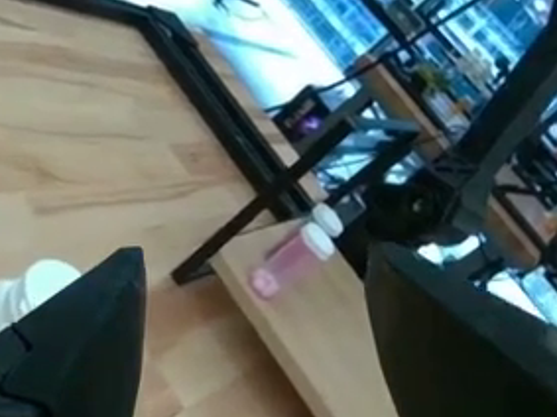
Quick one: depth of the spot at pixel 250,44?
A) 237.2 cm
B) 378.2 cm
B)
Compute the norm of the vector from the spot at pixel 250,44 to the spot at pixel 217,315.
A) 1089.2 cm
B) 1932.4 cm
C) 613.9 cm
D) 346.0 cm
D)
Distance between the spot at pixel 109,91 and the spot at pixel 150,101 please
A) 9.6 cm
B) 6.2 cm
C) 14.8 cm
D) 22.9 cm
B)
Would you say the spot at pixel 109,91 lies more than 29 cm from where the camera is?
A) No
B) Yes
B)
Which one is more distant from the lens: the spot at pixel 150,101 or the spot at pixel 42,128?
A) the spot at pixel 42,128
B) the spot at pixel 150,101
B)
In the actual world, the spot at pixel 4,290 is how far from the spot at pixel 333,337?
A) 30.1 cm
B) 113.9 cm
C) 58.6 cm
A)
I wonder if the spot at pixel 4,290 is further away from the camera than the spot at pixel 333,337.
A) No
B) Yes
A)
